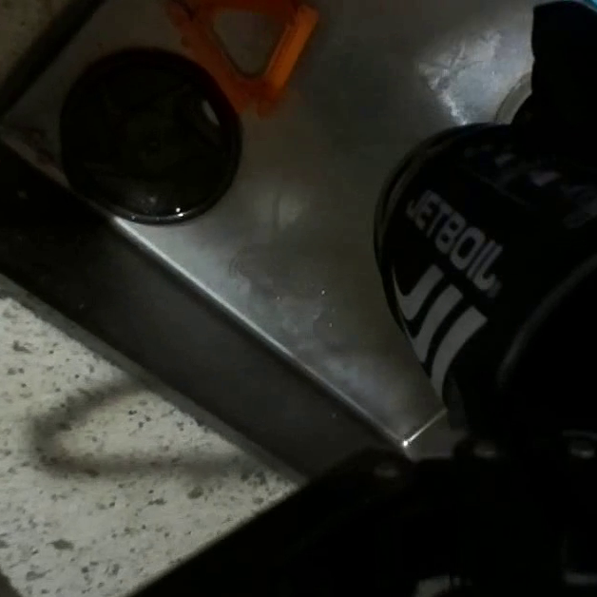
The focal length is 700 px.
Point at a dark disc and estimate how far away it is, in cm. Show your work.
Pixel: (149, 129)
Edges: (61, 136), (240, 136)
Size in the image = 240 - 61 = 179 px
Real size ≈ 11.0 cm
Distance from the camera = focal length * real size / size in the image = 700 * 11.0 / 179 = 43.0 cm
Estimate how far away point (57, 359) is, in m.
0.339
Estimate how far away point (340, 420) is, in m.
0.549
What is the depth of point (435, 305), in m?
0.184
